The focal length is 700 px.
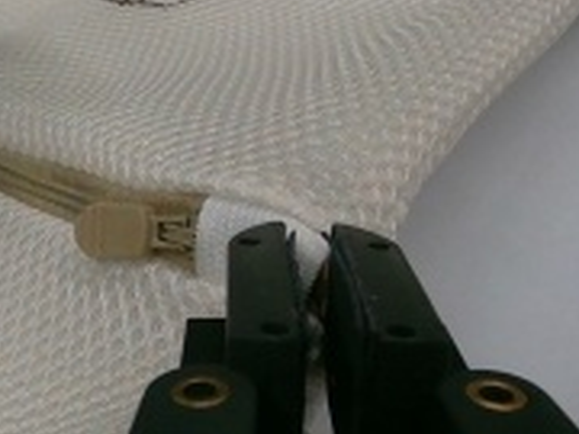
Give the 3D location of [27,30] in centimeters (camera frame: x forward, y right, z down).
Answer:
(23.1, -8.8, -6.2)

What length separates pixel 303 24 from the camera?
220 millimetres

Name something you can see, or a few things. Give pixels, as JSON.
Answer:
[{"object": "cream mesh bag", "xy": [49, 114]}]

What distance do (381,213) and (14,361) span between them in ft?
0.22

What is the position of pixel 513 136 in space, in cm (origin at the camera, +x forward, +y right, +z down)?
(19.9, 6.1, -2.2)

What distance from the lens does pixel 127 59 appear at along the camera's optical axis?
213 mm

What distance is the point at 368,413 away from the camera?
0.247 feet

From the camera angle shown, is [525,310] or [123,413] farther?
[525,310]

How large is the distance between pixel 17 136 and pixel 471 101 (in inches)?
3.79

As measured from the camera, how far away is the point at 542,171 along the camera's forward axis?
0.19 m

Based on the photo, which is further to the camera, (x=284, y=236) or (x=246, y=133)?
(x=246, y=133)

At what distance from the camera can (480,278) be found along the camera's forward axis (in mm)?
170

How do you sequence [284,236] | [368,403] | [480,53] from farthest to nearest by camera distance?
[480,53] > [284,236] > [368,403]

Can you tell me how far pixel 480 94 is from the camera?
0.484 feet

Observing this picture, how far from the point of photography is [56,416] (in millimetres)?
106

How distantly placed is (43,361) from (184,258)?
0.097ft

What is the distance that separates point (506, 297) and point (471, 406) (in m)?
0.10

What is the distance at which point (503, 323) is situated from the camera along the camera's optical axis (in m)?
0.16
